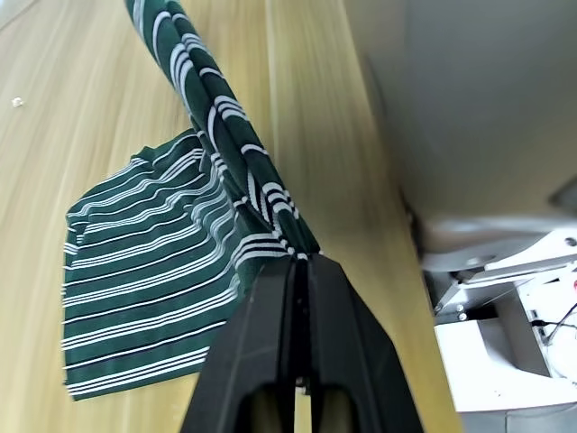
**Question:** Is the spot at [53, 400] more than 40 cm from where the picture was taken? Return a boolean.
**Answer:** false

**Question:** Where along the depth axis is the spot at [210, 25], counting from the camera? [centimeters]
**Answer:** 37.4 cm

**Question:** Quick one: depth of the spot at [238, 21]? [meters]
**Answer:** 0.358 m

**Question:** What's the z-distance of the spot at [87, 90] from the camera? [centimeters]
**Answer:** 41.5 cm

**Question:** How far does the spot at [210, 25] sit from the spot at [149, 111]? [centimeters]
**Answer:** 15.0 cm

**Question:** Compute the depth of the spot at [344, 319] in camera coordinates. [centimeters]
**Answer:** 6.4 cm

